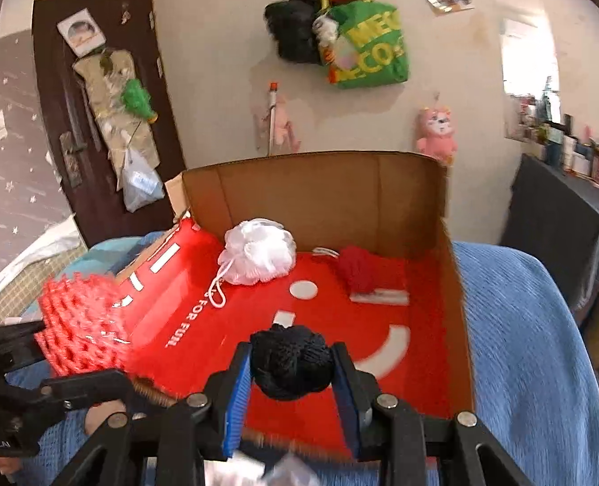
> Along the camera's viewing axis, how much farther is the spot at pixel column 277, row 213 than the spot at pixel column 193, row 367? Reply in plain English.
0.13 metres.
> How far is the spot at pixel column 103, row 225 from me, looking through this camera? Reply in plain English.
Approximately 1.09 metres.
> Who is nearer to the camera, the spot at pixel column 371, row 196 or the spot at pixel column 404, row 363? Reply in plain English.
Going with the spot at pixel column 404, row 363.
